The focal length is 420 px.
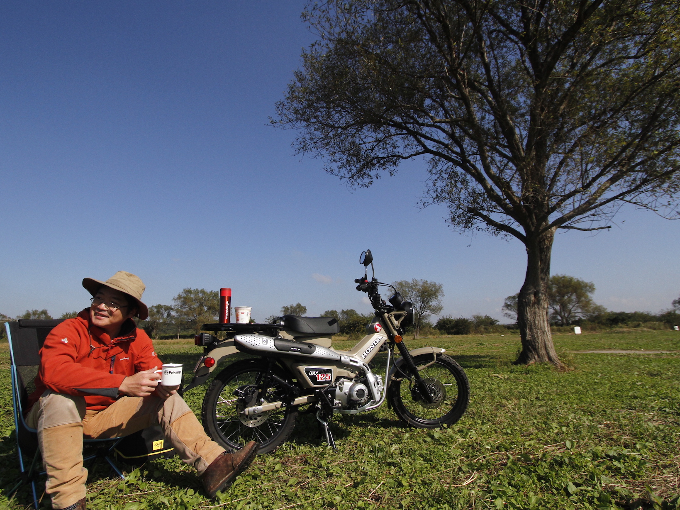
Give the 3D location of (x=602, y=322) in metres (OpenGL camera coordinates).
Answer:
(28.33, -7.31, -46.18)

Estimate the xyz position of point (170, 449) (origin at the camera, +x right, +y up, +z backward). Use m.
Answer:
(-1.27, -1.45, -3.13)

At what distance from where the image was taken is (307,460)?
11.4ft

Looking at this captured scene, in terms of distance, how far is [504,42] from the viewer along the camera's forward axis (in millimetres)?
11058

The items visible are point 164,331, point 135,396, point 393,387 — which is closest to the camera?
point 135,396

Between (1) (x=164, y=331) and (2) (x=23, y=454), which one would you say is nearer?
(2) (x=23, y=454)

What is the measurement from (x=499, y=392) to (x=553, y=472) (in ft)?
11.0

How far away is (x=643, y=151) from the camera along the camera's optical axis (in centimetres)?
904

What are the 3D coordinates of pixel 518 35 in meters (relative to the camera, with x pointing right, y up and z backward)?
(4.43, 5.44, -10.52)

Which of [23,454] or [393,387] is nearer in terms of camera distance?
[23,454]

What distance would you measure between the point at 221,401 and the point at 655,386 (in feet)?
21.5

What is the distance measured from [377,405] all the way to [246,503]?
174 cm

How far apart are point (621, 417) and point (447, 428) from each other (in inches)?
76.1

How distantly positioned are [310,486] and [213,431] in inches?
39.9

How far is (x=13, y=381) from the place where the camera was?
2.93m

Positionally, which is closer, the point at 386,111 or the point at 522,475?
the point at 522,475

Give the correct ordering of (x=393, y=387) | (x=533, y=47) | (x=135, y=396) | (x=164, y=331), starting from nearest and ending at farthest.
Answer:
(x=135, y=396) → (x=393, y=387) → (x=533, y=47) → (x=164, y=331)

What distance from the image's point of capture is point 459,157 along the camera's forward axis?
36.5 ft

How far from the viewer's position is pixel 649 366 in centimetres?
948

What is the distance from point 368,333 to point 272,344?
1207mm

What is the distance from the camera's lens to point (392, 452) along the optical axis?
362cm

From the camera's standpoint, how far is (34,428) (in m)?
2.72

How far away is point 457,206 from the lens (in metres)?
10.9
